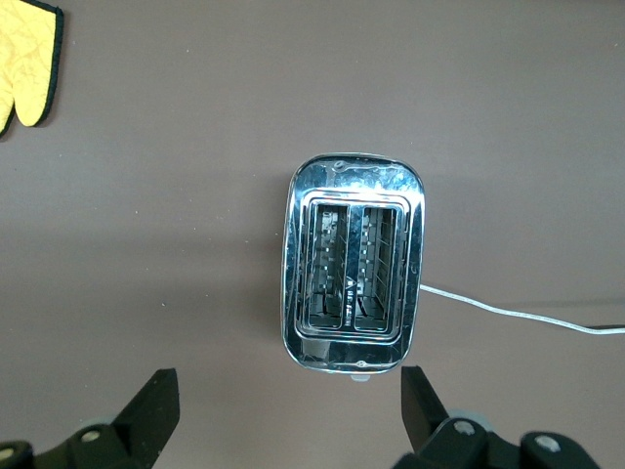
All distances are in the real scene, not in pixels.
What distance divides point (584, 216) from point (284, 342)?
50.7cm

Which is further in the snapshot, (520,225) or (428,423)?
(520,225)

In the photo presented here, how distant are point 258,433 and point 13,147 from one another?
0.610 m

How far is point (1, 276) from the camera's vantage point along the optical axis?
2.006ft

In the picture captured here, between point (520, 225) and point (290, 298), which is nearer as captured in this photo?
point (290, 298)

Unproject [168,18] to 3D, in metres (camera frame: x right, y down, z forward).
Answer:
(-0.225, -0.336, 0.576)

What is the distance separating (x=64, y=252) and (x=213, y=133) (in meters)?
0.309

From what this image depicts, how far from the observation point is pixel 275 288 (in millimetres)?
608

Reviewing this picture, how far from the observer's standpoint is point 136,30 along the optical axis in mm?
579

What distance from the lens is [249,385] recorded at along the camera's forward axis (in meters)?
0.622

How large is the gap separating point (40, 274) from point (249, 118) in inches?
16.68

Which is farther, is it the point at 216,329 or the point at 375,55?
the point at 216,329

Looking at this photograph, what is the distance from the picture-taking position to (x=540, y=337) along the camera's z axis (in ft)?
1.987

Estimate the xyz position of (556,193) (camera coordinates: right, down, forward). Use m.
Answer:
(0.377, -0.066, 0.586)

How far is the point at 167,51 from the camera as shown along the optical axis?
1.904ft

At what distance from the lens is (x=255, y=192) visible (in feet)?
1.955

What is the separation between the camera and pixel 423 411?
4.61 inches
